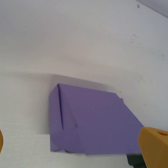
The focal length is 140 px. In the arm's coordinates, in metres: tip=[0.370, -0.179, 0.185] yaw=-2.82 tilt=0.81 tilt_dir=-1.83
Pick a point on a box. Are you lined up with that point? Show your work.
Box: pixel (93, 122)
Spot straight below the gripper: (21, 119)
Gap right in the image ≈ 0.090 m
Gap up in the image ≈ -0.002 m
Image right, in the arm's axes = (cos(yaw), sin(yaw)) = (cos(-2.82), sin(-2.82)) = (-0.949, -0.316)
Image up, in the arm's axes = (-sin(yaw), cos(yaw)) = (0.316, -0.949)
Move = gap right * image right + gap up * image up = 0.090 * (-0.949, -0.316) + (-0.002) * (0.316, -0.949) = (-0.086, -0.027) m
New position = tip + move = (0.370, -0.179) + (-0.086, -0.027) = (0.284, -0.206) m
Distance to move = sqrt((-0.086)^2 + (-0.027)^2) = 0.090 m
Lined up (within 0.02 m)? 0.090 >= 0.02, so no
